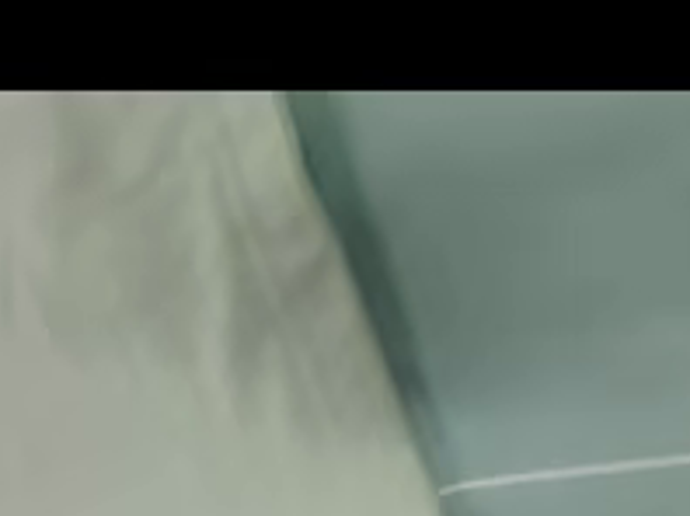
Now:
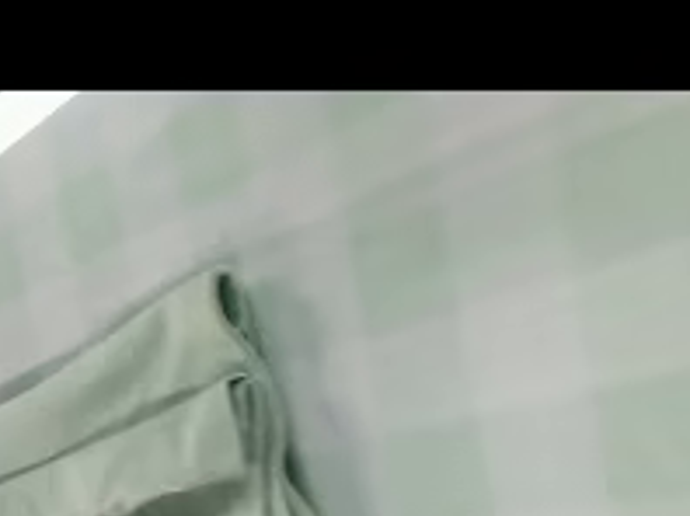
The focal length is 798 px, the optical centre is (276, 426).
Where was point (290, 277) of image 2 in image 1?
out of view
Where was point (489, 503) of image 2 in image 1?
out of view
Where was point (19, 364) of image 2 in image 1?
out of view
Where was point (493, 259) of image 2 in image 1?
out of view
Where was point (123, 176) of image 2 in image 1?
out of view
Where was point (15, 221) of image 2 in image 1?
out of view
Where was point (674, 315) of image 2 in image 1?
out of view
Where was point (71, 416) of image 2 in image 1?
out of view
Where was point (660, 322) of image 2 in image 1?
out of view
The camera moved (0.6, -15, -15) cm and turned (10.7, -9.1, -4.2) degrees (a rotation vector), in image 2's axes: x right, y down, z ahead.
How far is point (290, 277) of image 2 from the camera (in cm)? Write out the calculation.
In image 1: out of view, so can't triangulate
Depth by eye ≈ 33.4 cm
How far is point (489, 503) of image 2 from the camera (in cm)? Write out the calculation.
In image 1: out of view, so can't triangulate
Depth by eye ≈ 30.1 cm
